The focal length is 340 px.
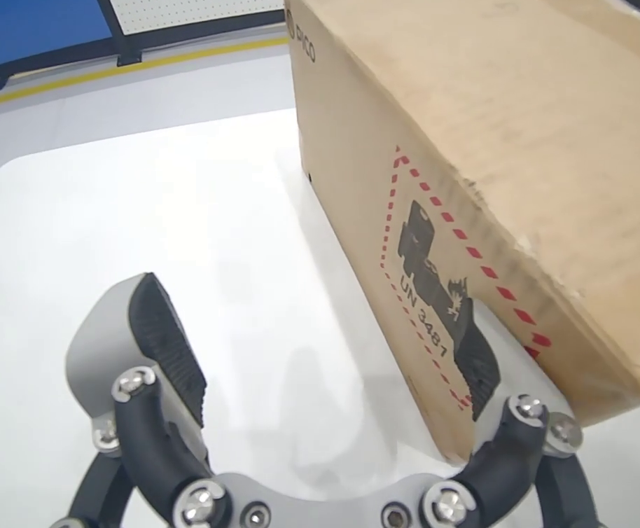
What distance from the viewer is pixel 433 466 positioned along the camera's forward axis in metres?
0.196

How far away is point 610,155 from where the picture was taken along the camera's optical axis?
0.334 ft

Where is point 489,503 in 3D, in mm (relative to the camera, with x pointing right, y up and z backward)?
(32, -46, -59)

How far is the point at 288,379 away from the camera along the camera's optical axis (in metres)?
0.232

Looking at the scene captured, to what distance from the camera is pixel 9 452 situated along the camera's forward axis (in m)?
0.209

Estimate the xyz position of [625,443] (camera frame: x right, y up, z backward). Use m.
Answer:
(0.199, -0.117, -0.194)

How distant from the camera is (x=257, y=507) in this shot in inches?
2.28

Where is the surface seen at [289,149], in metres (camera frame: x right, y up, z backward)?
(-0.034, 0.129, -0.383)

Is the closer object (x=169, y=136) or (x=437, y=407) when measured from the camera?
(x=437, y=407)

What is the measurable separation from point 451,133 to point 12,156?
2.004 m

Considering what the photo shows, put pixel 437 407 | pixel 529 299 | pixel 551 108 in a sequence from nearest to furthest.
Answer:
1. pixel 529 299
2. pixel 551 108
3. pixel 437 407

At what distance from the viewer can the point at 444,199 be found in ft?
0.385

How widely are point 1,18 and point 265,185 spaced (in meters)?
2.320

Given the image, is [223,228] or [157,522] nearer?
[157,522]

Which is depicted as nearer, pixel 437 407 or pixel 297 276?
pixel 437 407

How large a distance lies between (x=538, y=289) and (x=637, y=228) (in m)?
0.034

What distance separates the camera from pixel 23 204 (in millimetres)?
349

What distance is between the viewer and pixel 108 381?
0.274ft

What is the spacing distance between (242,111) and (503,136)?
1.669 m

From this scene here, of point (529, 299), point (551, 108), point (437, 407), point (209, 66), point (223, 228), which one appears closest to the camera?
point (529, 299)

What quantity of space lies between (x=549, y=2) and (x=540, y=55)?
45 millimetres

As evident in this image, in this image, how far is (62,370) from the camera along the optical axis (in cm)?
24.3

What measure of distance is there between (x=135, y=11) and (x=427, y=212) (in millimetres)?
2382
